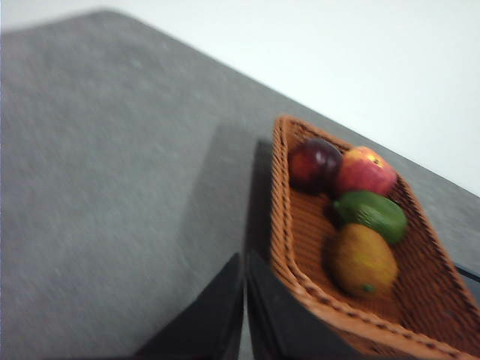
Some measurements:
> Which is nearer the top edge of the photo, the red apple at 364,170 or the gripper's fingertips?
The red apple at 364,170.
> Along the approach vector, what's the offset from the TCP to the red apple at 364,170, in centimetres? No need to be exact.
26 centimetres.
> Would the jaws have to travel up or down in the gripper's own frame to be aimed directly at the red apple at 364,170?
Down.
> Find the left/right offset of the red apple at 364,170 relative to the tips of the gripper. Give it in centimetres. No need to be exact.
Right by 13 centimetres.
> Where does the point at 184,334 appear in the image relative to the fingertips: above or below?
Below.
